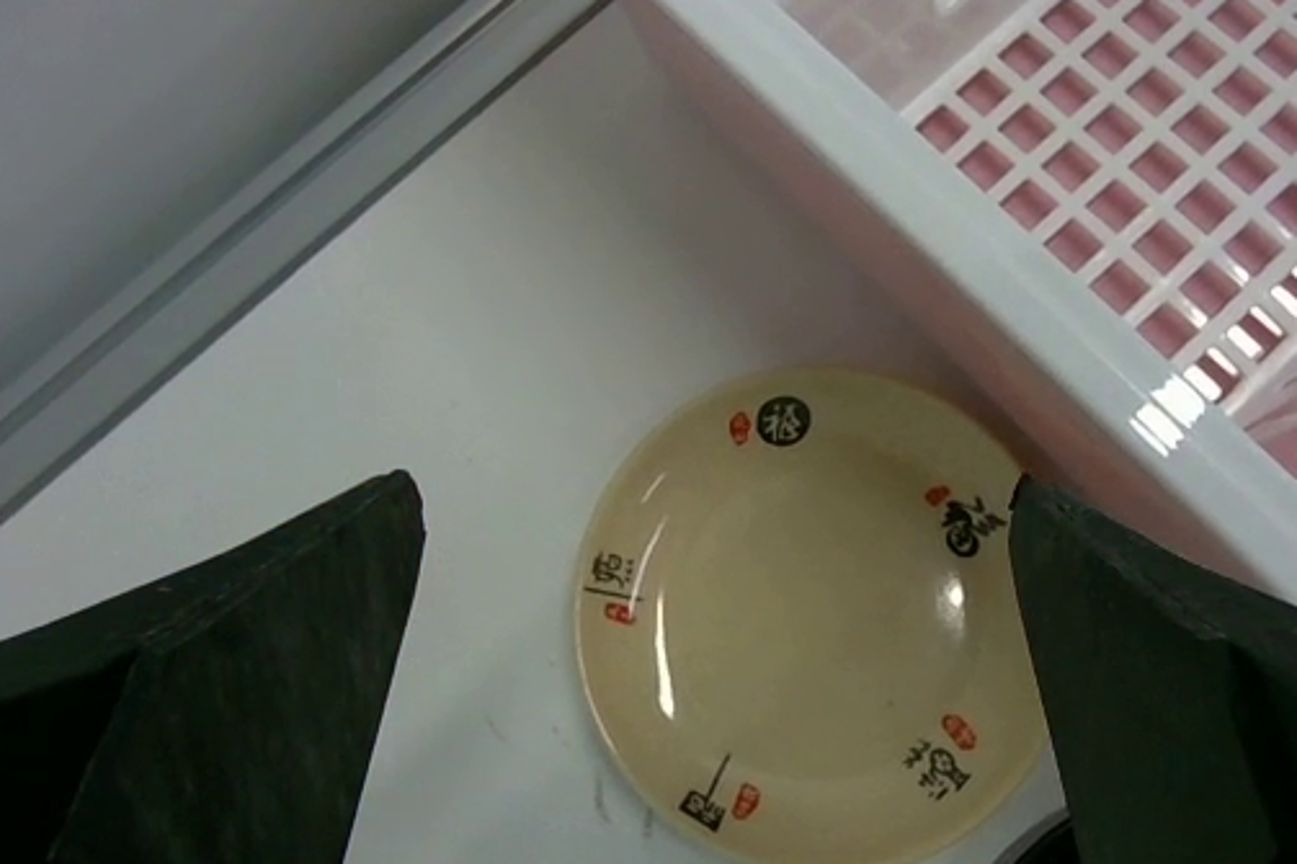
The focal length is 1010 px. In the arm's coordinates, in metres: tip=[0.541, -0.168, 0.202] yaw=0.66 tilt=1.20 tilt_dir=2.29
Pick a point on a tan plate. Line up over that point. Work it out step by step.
Tan plate: pixel (805, 661)
Where the gripper would land: (821, 619)
Gap right in the image ~ -0.006 m
Gap up in the image ~ -0.013 m
Image right, in the arm's axes = (cos(yaw), sin(yaw)) = (cos(0.66), sin(0.66)) = (0.790, 0.613)
Image up, in the arm's axes = (-sin(yaw), cos(yaw)) = (-0.613, 0.790)
Move = gap right * image right + gap up * image up = -0.006 * (0.790, 0.613) + (-0.013) * (-0.613, 0.790) = (0.003, -0.014) m
Goal = tip + move = (0.541, -0.168) + (0.003, -0.014) = (0.544, -0.182) m
Length of the move = sqrt(0.003**2 + (-0.014)**2) = 0.014 m
Lined up before moving (within 0.02 m)? 0.014 < 0.02, so yes
